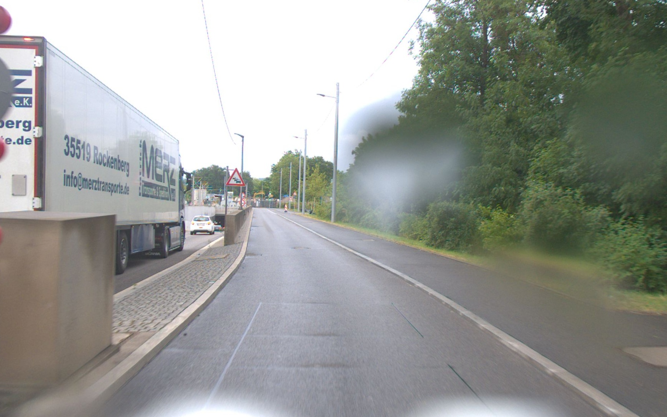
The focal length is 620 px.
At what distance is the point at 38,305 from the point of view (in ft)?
15.8

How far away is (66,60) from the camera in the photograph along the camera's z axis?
35.0ft

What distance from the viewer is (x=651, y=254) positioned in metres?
12.3

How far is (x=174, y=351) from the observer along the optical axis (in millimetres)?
6816

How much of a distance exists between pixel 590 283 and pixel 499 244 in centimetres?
599

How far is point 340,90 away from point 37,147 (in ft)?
141

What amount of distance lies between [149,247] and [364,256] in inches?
251

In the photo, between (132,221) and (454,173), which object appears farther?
(454,173)

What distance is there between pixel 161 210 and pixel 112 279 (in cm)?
1378

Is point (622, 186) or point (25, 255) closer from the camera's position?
point (25, 255)

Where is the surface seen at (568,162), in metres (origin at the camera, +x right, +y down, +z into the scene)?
(7.26, -1.36, 19.05)

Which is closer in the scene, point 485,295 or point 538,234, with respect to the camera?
point 485,295

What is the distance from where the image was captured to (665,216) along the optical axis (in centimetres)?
1589

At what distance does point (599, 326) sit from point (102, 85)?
33.9 ft

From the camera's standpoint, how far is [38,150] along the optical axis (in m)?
9.52

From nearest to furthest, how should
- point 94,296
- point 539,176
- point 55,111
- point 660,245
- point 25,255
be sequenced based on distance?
1. point 25,255
2. point 94,296
3. point 55,111
4. point 660,245
5. point 539,176

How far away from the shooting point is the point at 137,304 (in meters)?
9.65

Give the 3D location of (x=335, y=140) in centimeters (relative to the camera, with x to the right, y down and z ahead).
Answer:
(14, -535, 5130)

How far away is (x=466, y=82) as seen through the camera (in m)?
31.2

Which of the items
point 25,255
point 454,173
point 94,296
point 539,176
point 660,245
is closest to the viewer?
point 25,255

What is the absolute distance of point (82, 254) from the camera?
525 cm

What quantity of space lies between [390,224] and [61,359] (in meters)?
31.5

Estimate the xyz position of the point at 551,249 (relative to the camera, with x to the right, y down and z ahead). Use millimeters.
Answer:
(5237, 925, 14831)
